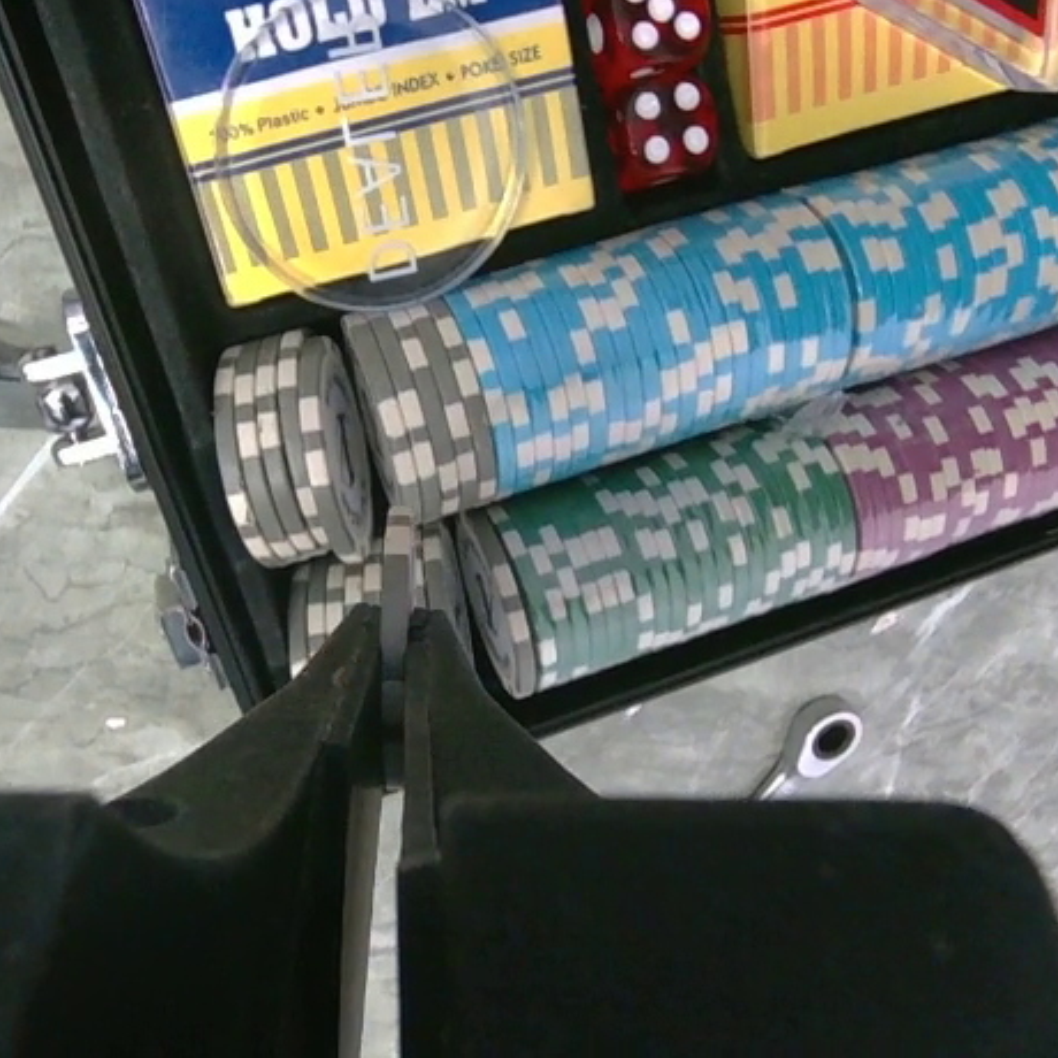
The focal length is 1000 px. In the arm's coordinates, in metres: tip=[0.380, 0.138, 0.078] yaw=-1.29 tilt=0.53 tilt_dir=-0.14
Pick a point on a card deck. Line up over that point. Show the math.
Card deck: pixel (203, 65)
Where the gripper would land: (364, 547)
Offset right in the image ≈ -0.021 m
Offset up in the image ≈ 0.078 m
Image right, in the arm's axes = (cos(yaw), sin(yaw)) = (cos(-1.29), sin(-1.29)) = (0.277, -0.961)
Image up, in the arm's axes = (-sin(yaw), cos(yaw)) = (0.961, 0.277)
Move = offset right × image right + offset up × image up = -0.021 × (0.277, -0.961) + 0.078 × (0.961, 0.277) = (0.069, 0.042) m
New position = tip + move = (0.380, 0.138) + (0.069, 0.042) = (0.449, 0.180) m
Length of the move = √(0.069² + 0.042²) = 0.081 m
Already lined up (within 0.02 m)? 0.081 ≥ 0.02, so no
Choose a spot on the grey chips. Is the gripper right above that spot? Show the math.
Grey chips: pixel (304, 449)
Where the gripper would land: (364, 547)
Offset right in the image ≈ -0.010 m
Offset up in the image ≈ 0.020 m
Image right, in the arm's axes = (cos(yaw), sin(yaw)) = (cos(-1.29), sin(-1.29)) = (0.277, -0.961)
Image up, in the arm's axes = (-sin(yaw), cos(yaw)) = (0.961, 0.277)
Move = offset right × image right + offset up × image up = -0.010 × (0.277, -0.961) + 0.020 × (0.961, 0.277) = (0.016, 0.015) m
New position = tip + move = (0.380, 0.138) + (0.016, 0.015) = (0.396, 0.153) m
Length of the move = √(0.016² + 0.015²) = 0.022 m
Lined up (within 0.02 m)? 0.022 ≥ 0.02, so no
